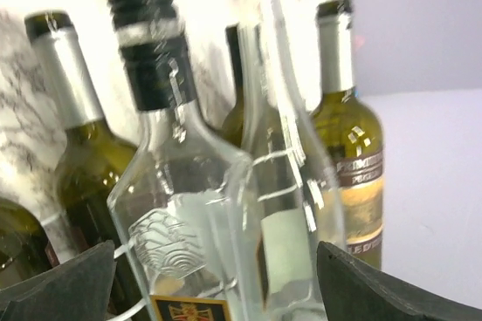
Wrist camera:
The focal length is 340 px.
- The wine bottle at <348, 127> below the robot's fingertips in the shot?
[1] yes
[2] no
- 2
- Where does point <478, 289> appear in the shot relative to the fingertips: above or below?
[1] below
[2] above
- 1
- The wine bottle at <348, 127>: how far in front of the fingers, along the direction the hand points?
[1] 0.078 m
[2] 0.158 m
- 2
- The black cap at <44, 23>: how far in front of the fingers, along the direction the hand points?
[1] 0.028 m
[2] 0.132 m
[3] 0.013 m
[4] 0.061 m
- 2
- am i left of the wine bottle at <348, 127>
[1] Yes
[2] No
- 1
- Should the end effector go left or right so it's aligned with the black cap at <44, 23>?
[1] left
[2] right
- 1
